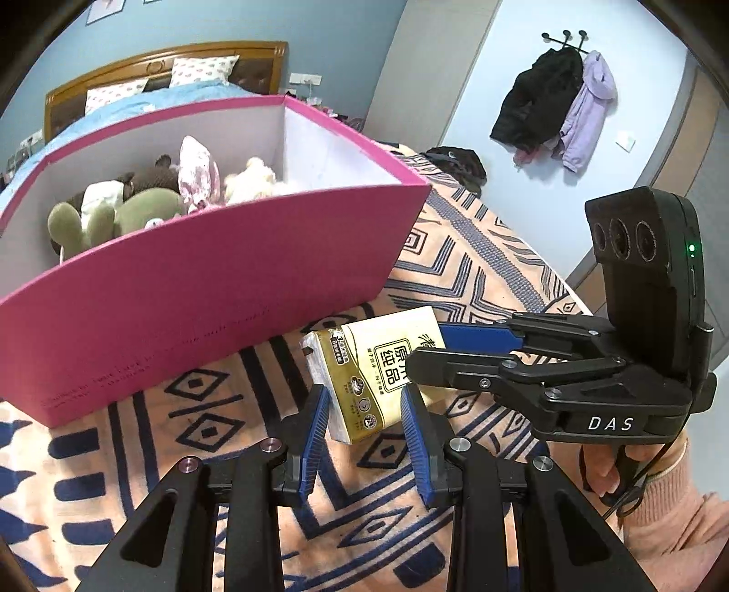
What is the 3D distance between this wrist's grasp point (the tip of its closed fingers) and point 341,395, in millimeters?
17

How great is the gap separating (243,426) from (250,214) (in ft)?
0.374

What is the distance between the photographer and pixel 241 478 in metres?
0.062

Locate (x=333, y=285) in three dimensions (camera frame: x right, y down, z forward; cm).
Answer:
(-2.1, -2.3, 17.5)

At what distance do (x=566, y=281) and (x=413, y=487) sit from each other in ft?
4.807

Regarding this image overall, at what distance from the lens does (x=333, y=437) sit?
13.0 cm

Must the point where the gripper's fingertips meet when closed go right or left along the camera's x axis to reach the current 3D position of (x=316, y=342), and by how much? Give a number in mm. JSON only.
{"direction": "left", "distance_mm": 22}

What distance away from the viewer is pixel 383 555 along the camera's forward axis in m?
0.116

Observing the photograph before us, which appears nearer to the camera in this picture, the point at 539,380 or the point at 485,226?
the point at 539,380

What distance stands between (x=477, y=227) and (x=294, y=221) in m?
0.336

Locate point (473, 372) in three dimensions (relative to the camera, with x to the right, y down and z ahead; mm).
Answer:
(46, 22, 115)

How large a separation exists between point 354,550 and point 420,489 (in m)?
0.089

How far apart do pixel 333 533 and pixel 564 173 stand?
1568 millimetres

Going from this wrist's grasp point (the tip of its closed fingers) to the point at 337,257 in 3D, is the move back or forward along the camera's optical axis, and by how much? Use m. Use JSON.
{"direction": "forward", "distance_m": 0.024}

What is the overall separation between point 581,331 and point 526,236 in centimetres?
146.9

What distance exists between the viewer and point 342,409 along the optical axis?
0.384 ft

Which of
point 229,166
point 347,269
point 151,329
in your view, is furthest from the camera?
point 229,166

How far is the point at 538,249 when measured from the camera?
1273 mm

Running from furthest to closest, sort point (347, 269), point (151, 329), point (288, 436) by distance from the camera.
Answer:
1. point (347, 269)
2. point (151, 329)
3. point (288, 436)

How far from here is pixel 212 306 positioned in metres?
0.122

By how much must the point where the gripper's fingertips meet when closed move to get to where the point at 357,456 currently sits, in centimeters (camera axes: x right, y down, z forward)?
(-0.5, 4.4, 2.1)

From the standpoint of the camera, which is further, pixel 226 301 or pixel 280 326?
pixel 280 326

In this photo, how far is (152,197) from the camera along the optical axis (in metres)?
0.147

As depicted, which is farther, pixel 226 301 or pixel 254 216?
pixel 226 301

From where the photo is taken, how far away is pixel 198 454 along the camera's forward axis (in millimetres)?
124

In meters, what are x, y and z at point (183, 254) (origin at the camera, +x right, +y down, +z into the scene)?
(-0.071, -0.026, 0.089)

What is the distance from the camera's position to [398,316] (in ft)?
0.471
